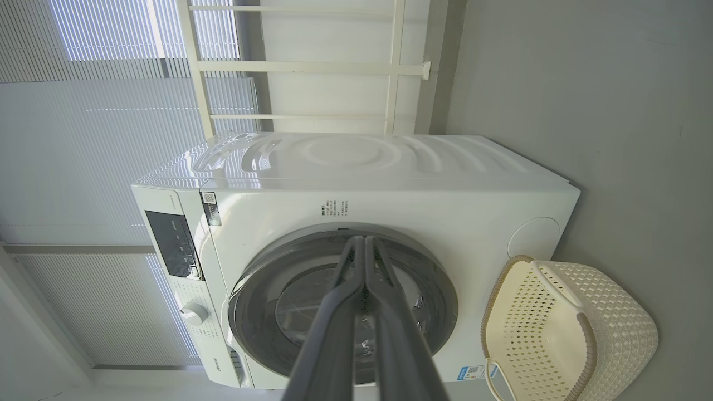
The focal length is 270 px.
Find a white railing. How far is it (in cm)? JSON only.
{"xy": [199, 65], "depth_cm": 99.4}
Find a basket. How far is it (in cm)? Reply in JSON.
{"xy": [570, 335], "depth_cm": 52.9}
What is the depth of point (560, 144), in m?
0.540
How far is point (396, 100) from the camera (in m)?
1.123
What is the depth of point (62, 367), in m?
1.537
